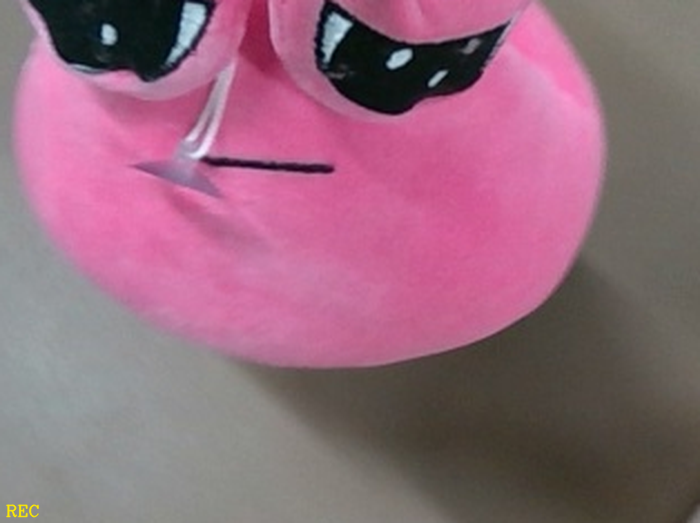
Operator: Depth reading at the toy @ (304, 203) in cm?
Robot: 21.0
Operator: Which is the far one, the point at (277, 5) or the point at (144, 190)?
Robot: point at (144, 190)
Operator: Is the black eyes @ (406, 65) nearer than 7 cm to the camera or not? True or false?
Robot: false
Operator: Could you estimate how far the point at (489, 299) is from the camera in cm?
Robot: 23.1
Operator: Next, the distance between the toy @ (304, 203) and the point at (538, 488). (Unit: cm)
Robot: 33.0
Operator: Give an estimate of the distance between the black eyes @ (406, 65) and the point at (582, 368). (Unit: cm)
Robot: 37.0
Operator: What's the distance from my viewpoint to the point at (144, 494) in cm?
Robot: 46.5
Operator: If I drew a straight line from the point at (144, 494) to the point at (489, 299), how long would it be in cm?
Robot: 30.0
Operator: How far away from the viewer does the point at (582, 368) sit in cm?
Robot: 50.3
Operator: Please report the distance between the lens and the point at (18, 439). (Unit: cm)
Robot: 46.5
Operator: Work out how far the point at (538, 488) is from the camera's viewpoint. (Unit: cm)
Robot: 48.5
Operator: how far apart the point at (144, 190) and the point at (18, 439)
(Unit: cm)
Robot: 30.8
